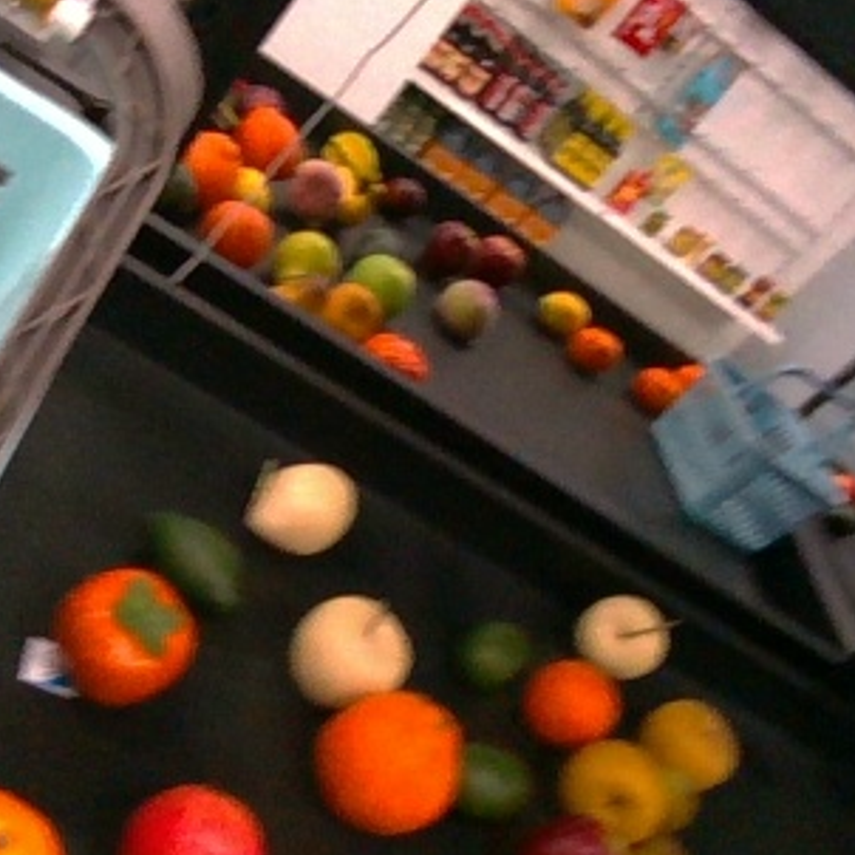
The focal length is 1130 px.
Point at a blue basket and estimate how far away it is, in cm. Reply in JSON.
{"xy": [748, 465], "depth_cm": 159.7}
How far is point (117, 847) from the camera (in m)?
0.66
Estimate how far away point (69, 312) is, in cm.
27.1
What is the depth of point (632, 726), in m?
1.12
